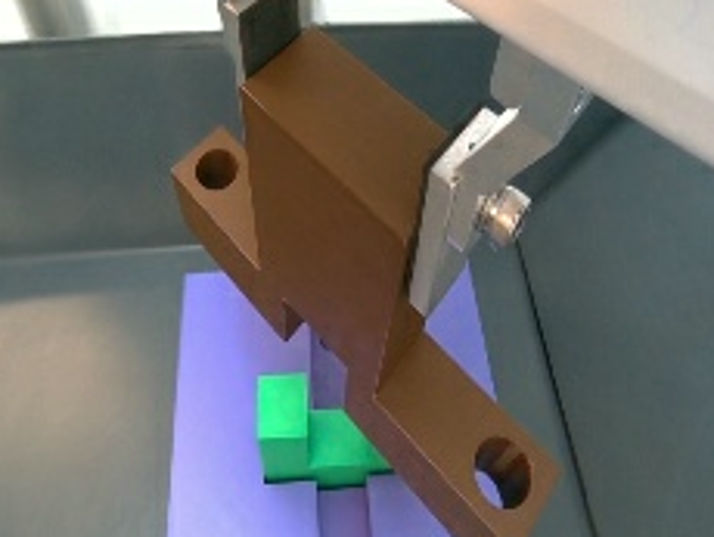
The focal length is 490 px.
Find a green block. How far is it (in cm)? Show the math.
Position in the image: (284, 401)
Opposite edges: (259, 428), (305, 428)
Apparent size = 305 - 259 = 46 px
Real size ≈ 2.7 cm
Depth = focal length · real size / apparent size = 490 · 2.7 / 46 = 28.8 cm
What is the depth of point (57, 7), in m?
0.40
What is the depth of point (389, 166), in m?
0.13
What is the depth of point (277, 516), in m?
0.32
